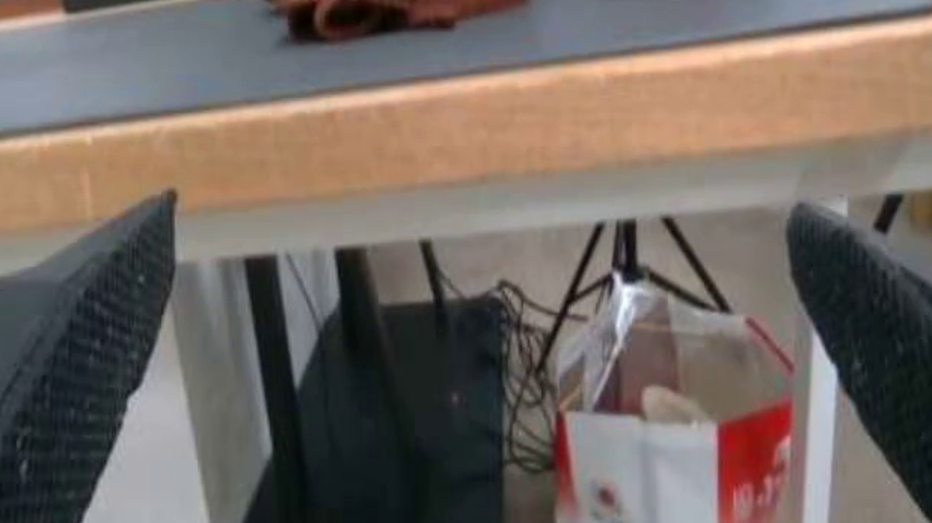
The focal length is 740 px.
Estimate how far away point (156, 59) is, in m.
0.340
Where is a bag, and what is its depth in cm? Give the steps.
Pixel: (673, 428)
Opposite edges: (557, 469), (782, 497)
Size in the image = sqrt((782 - 557)**2 + (497 - 469)**2) = 227 px
True size ~ 27.8 cm
Depth = focal length * true size / size in the image = 740 * 27.8 / 227 = 90.6 cm
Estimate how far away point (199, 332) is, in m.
1.076
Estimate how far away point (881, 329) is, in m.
0.101
